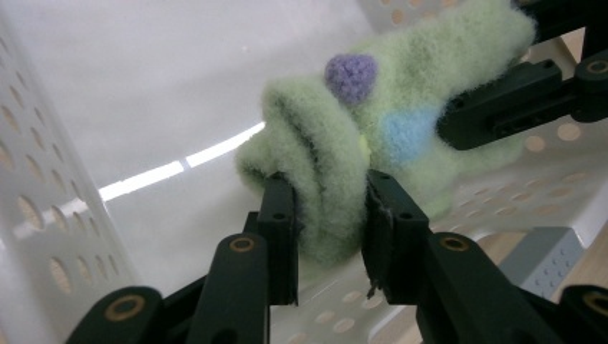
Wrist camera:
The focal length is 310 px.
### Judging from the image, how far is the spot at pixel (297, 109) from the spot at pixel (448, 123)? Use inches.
Close to 1.8 in.

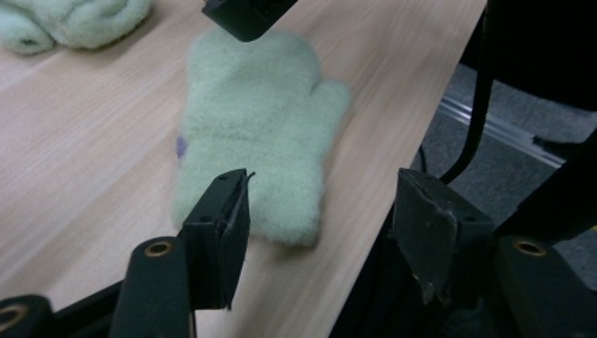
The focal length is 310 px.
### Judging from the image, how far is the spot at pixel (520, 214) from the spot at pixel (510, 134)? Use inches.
Close to 37.7 in.

